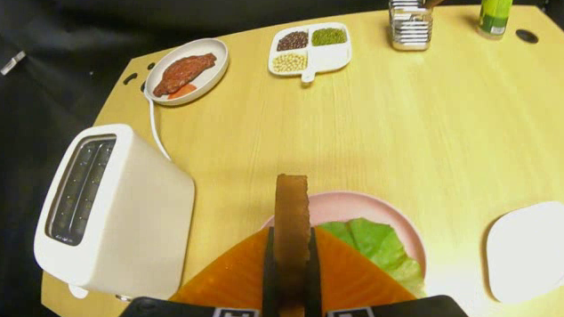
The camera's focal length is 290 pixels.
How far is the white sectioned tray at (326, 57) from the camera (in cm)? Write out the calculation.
Real span ≈ 16.3 cm
Edges: (267, 58), (351, 48)
Span in pixels = sqrt((351 - 267)^2 + (58 - 48)^2) = 85 px
Depth = focal length * real span / span in pixels = 290 * 16.3 / 85 = 55.6 cm
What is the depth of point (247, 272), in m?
0.10
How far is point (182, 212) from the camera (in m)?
0.34
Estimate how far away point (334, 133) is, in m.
0.42
